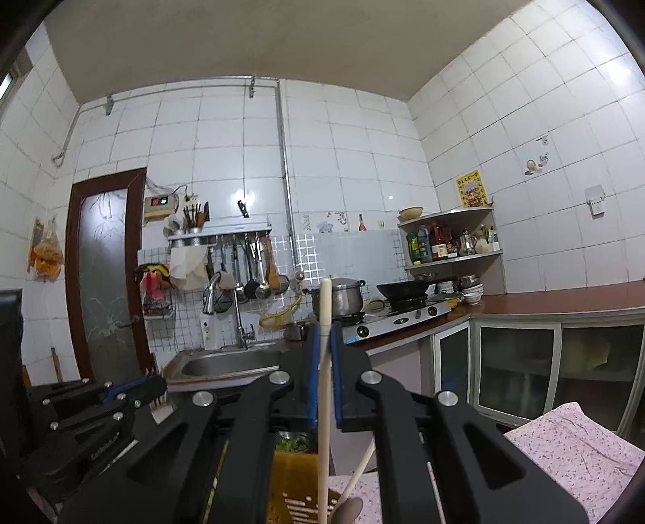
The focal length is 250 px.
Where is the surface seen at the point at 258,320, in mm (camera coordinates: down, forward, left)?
(303, 1300, 356)

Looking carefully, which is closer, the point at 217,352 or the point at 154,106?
the point at 217,352

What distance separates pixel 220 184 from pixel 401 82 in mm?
1853

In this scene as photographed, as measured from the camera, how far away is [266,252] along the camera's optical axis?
4.415 ft

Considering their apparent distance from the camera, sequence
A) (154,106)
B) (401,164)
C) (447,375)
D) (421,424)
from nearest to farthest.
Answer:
(421,424)
(447,375)
(154,106)
(401,164)

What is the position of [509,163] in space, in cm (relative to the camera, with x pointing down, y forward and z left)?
(-70.8, 125.7, -128.9)

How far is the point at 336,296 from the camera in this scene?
112.3cm

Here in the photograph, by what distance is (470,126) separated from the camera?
1479 mm

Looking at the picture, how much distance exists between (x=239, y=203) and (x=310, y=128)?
0.792 metres

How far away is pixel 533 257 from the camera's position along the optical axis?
47.22 inches

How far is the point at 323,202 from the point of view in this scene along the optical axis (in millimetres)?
1584

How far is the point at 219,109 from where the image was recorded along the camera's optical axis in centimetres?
139.7

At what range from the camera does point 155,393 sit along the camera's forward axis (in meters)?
0.142

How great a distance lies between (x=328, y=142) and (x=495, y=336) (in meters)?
1.659

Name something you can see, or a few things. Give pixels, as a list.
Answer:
- pale chopstick [324, 363]
- yellow utensil holder [296, 490]

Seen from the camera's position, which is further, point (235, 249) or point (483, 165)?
point (483, 165)

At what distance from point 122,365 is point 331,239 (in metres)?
1.568

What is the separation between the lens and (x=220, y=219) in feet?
4.387
